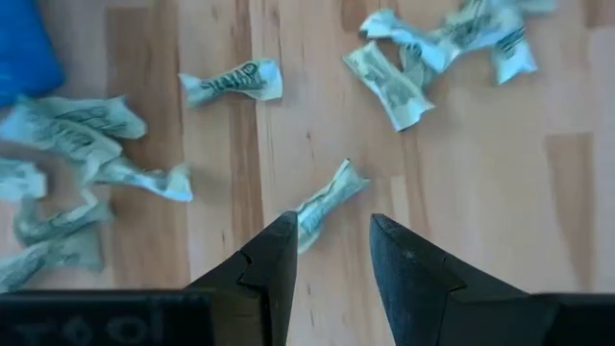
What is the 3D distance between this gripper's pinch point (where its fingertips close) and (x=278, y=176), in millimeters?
86

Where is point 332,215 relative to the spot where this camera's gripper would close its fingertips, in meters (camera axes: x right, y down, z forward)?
(0.004, 0.005, 0.079)

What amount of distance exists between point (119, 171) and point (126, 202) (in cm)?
2.1

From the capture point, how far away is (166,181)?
0.168 m

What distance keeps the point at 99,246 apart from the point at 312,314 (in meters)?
0.130

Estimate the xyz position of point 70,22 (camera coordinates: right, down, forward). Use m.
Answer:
(-0.146, -0.094, 0.189)

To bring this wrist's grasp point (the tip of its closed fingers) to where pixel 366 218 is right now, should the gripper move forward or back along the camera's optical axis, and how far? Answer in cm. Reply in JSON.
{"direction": "forward", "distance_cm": 8.0}

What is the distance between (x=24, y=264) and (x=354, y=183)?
0.574ft

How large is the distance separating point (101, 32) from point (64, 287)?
0.153 meters

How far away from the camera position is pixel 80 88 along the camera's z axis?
18.5 centimetres

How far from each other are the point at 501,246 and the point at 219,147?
184 millimetres

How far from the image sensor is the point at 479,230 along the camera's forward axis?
193 millimetres

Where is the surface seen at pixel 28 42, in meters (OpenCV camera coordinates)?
(-0.148, -0.070, 0.163)

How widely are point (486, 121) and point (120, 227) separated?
23.4cm

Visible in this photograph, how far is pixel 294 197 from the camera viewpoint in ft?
0.616

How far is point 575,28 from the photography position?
0.209 metres

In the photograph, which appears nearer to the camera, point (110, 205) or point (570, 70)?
point (110, 205)

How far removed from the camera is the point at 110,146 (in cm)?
17.1

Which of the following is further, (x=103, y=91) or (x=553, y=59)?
(x=553, y=59)

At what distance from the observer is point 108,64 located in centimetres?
18.8

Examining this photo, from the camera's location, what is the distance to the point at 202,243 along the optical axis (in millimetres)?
182

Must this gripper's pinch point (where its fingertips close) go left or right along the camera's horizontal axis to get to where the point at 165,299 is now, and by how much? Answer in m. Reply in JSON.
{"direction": "left", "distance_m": 0.027}

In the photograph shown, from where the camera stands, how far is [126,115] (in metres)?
0.172

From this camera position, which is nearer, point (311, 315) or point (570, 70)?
point (311, 315)

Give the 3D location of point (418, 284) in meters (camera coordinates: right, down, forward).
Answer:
(0.027, 0.027, 0.076)
